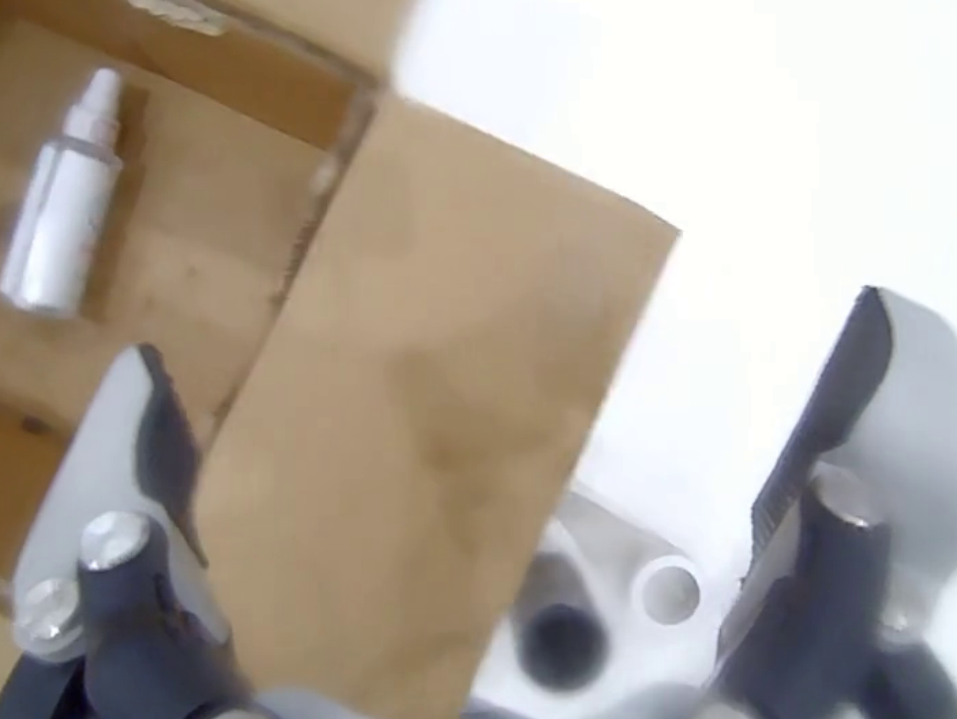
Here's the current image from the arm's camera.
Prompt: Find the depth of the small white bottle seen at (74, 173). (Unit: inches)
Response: roughly 13.5 inches

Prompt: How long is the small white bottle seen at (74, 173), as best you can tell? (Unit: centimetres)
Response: roughly 13.5 centimetres

